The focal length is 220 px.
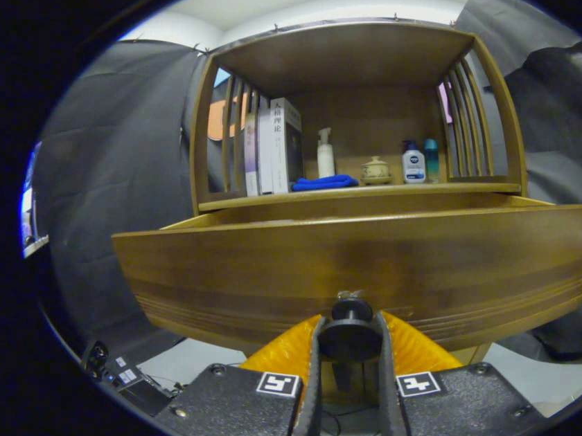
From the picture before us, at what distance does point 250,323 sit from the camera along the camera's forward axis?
0.160m

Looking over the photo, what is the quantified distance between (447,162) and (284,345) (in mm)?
641

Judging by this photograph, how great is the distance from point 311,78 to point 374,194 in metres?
0.491

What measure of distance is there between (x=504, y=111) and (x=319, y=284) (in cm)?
39.9

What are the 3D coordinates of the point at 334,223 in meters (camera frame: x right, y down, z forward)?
(0.025, 0.004, 0.126)

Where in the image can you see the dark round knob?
(350, 321)

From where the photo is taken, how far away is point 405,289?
120 millimetres

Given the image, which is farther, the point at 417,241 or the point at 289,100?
the point at 289,100

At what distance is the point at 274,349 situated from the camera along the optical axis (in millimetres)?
94

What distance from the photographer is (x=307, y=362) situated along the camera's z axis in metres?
0.082

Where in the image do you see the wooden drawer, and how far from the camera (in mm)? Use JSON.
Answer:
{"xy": [363, 266], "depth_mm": 126}

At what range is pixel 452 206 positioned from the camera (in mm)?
269

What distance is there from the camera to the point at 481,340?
106mm

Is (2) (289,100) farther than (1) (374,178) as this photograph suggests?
Yes

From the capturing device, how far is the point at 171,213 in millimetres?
1145

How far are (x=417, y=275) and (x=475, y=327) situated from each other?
86mm

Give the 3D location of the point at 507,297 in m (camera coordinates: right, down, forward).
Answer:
(0.157, 0.071, 0.097)

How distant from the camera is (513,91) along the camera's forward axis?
43.2 cm
